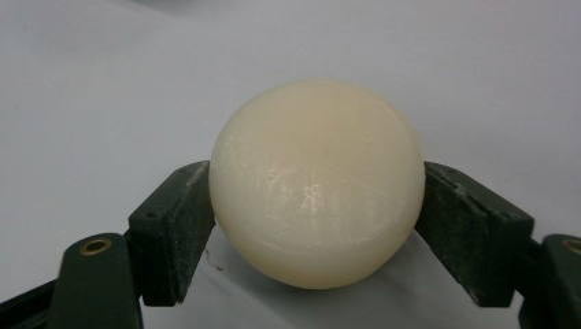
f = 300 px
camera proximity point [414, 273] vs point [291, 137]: point [291, 137]
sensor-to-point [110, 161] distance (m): 0.135
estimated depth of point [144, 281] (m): 0.067
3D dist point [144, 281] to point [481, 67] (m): 0.161
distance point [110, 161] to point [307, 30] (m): 0.121
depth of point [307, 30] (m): 0.165
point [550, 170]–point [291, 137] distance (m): 0.104
